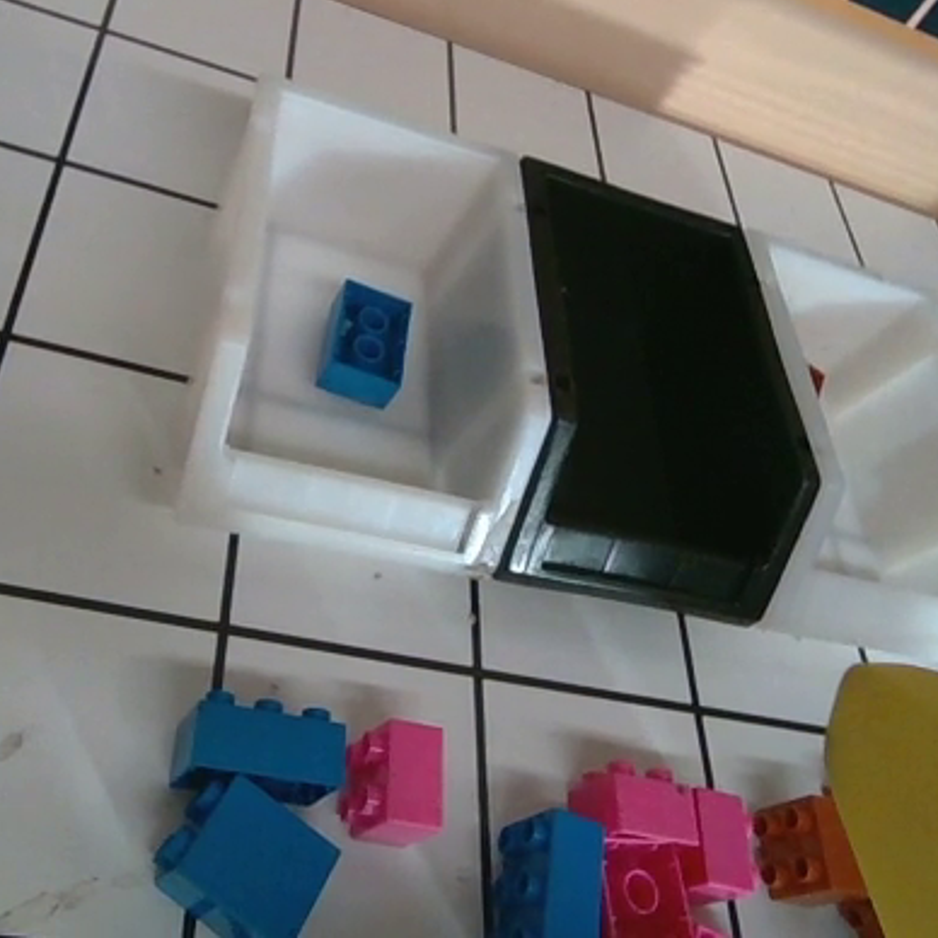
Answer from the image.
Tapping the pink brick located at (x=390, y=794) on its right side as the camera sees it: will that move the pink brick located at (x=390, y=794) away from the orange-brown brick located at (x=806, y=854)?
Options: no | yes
yes
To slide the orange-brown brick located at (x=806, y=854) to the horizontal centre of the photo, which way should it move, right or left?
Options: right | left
left
